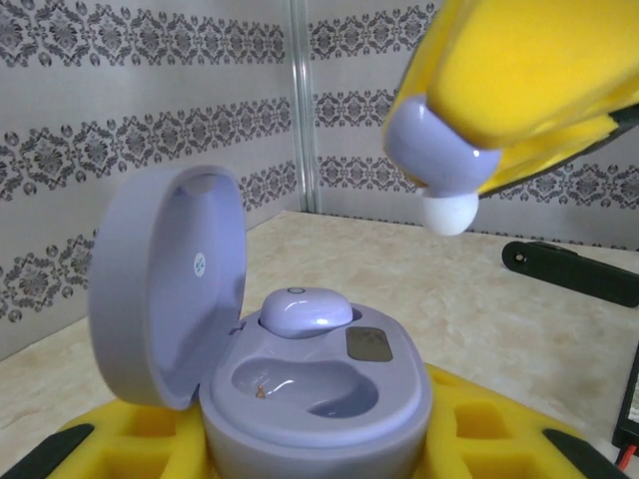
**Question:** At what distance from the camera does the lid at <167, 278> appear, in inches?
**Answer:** 2.8 in

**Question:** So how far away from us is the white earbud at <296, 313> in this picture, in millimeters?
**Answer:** 85 mm

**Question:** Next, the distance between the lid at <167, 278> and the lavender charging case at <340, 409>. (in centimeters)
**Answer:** 3.9 cm

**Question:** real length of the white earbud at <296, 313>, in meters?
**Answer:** 0.020 m

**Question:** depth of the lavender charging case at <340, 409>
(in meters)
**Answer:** 0.068 m

